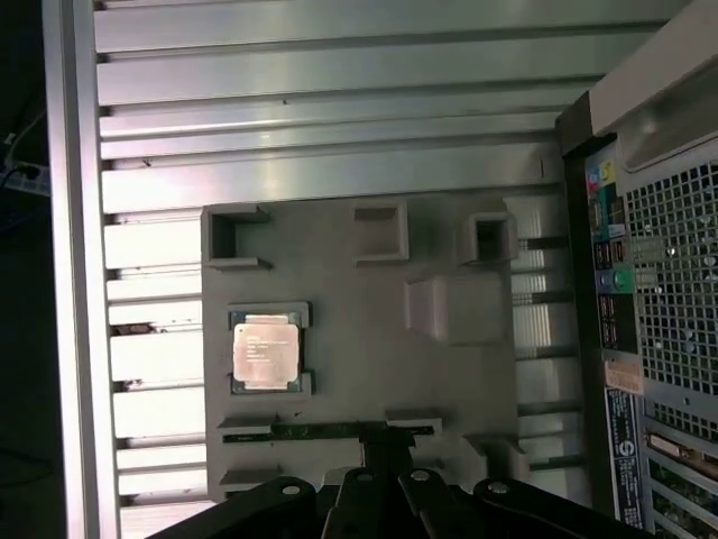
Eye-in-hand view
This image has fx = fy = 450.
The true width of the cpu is 4.3 centimeters.
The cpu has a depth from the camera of 29.5 centimeters.
